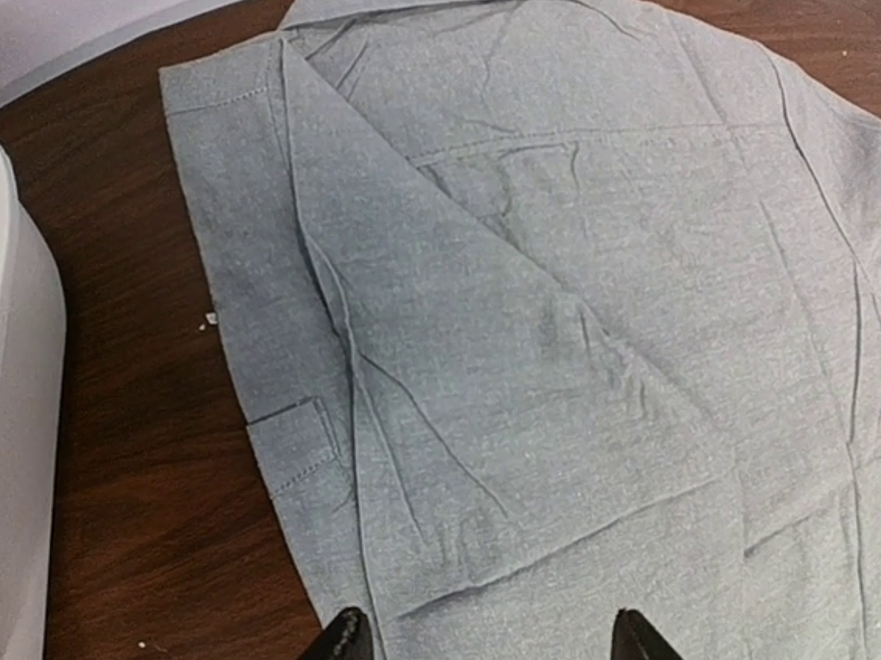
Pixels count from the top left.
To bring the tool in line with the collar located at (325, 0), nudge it left.
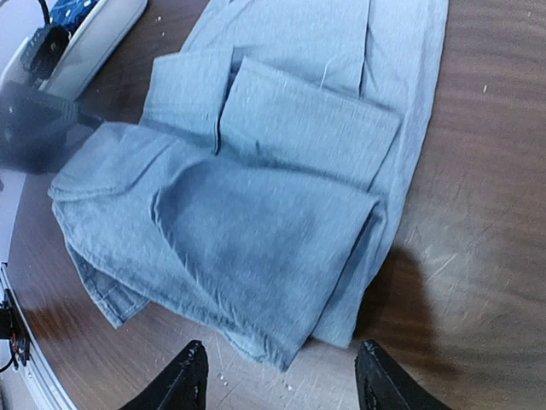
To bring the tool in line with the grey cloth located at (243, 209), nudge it left.
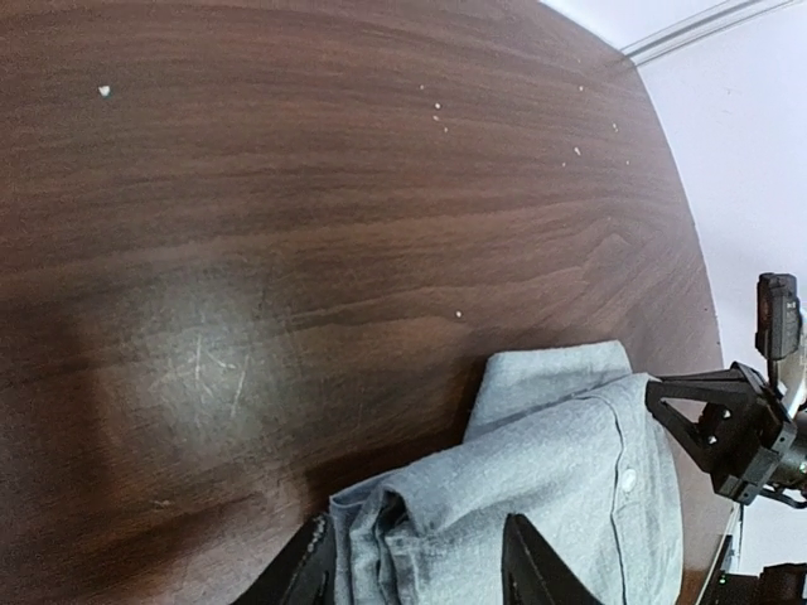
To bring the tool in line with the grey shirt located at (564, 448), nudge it right.
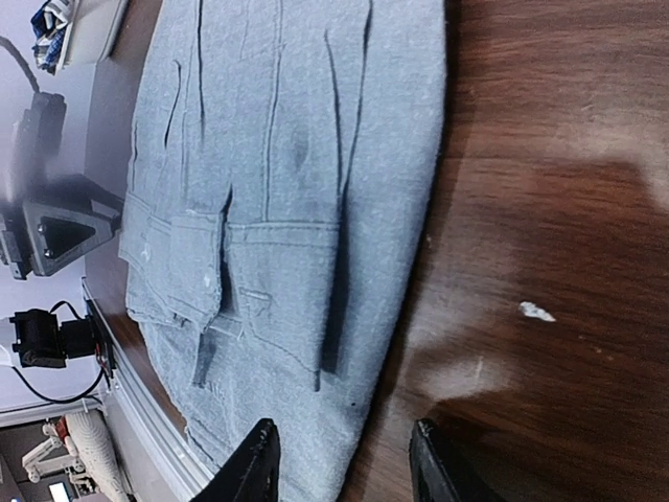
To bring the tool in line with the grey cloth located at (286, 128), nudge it left.
